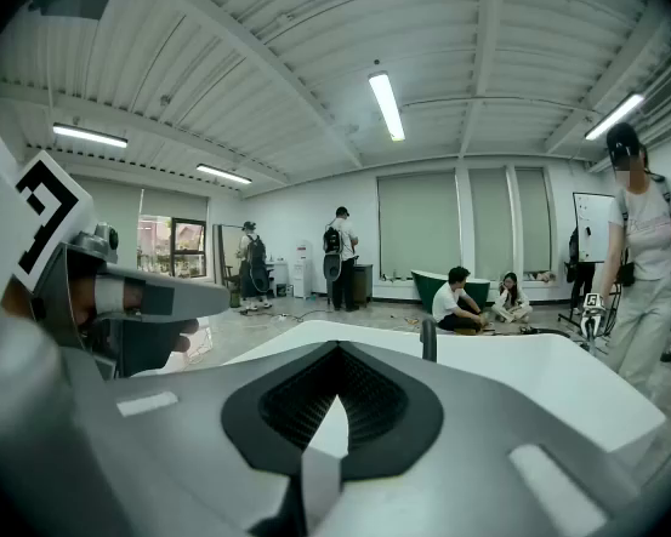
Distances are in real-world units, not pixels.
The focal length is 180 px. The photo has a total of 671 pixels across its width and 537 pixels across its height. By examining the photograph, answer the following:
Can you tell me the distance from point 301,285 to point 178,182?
413.1 centimetres

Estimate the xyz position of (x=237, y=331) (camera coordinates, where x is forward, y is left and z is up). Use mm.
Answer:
(2378, 1382, -900)

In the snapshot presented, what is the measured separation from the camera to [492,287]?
2.65 metres

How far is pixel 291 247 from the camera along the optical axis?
179.66 inches

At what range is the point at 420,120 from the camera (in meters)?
2.09

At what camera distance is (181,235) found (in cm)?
403.3

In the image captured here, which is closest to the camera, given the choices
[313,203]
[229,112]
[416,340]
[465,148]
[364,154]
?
[416,340]

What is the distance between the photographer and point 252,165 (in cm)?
336.9

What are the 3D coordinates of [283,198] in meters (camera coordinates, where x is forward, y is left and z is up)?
(4.599, 1.407, 1.864)

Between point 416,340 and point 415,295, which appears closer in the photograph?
point 416,340

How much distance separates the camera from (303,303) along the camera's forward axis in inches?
142.85

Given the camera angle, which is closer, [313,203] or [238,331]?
[238,331]

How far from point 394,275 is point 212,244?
4.91 m

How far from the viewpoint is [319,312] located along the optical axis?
314.5 cm

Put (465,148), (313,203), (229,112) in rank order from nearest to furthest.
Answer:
(229,112)
(465,148)
(313,203)

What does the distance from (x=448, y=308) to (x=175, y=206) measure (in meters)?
6.22

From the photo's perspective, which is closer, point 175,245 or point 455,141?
point 455,141

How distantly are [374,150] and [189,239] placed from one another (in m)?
5.10

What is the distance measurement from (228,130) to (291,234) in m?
2.71

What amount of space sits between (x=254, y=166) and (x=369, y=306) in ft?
12.16

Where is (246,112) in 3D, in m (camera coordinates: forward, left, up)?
(1.918, 1.272, 2.158)

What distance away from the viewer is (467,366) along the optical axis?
62.0 cm

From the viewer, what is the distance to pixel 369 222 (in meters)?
3.72
